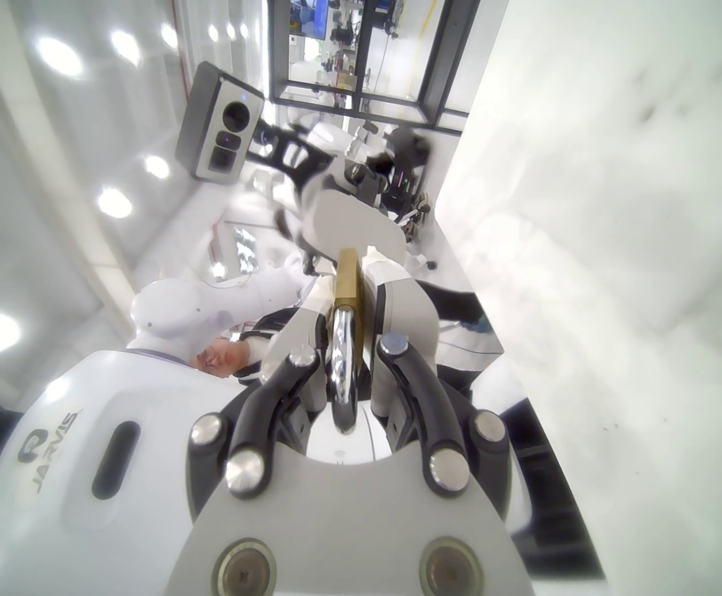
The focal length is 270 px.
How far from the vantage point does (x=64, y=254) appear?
3172 millimetres

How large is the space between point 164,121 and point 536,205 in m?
5.19

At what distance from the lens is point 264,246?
4.70 meters

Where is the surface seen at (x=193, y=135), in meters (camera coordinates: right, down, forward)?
(-0.102, -0.093, 0.161)

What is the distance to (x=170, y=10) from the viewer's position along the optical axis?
3272 mm

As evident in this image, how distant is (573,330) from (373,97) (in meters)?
1.34

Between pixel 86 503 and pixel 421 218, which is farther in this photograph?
pixel 421 218

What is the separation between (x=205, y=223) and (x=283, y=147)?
4881 millimetres

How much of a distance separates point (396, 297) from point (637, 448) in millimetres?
222

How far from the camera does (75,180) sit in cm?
276.9

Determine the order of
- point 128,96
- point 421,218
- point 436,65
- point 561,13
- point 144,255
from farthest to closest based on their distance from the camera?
point 144,255 > point 128,96 > point 421,218 > point 436,65 > point 561,13

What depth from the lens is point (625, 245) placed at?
0.19m

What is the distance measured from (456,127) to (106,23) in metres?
4.26

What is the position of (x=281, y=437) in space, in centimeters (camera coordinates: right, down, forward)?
(-2.0, 3.8, 6.7)

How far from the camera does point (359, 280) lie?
0.10m

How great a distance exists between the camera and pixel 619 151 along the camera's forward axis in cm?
19.8

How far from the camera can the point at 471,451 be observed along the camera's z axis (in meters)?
0.07

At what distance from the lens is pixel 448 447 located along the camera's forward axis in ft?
0.21

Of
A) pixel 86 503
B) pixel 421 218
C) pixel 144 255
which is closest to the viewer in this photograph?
pixel 86 503

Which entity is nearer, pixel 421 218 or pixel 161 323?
pixel 161 323

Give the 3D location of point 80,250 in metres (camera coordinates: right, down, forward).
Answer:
(-3.526, -0.468, 3.212)

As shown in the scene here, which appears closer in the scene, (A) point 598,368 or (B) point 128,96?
(A) point 598,368

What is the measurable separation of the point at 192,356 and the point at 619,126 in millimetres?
607
